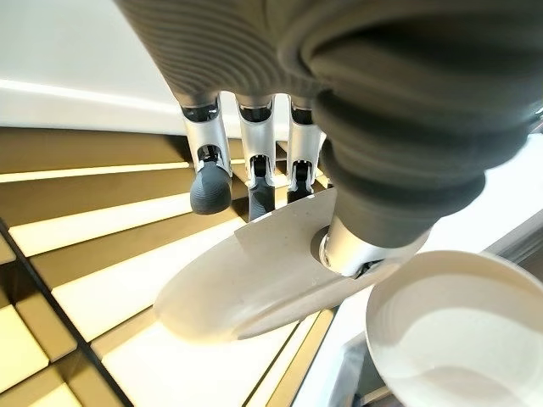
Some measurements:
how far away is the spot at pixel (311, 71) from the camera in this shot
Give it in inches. 2.4 in.
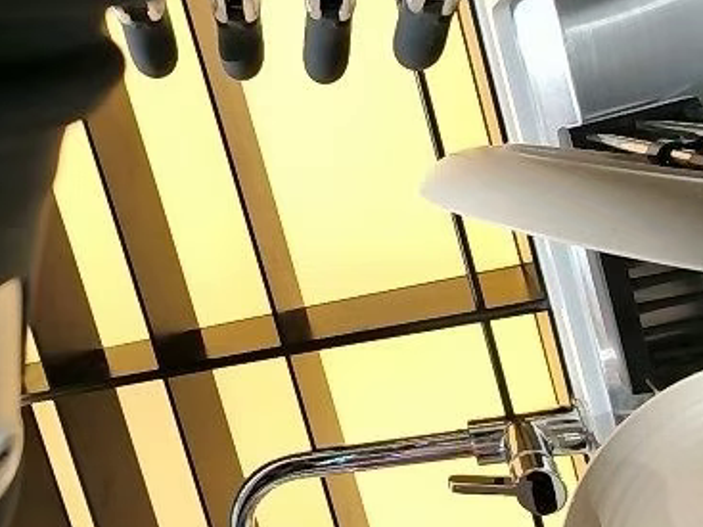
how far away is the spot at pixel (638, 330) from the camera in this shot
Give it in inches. 21.2 in.
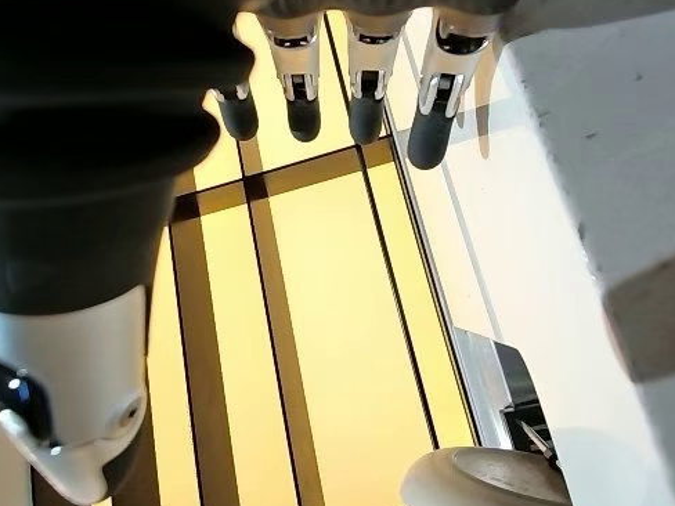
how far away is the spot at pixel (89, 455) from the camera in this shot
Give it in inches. 2.9 in.
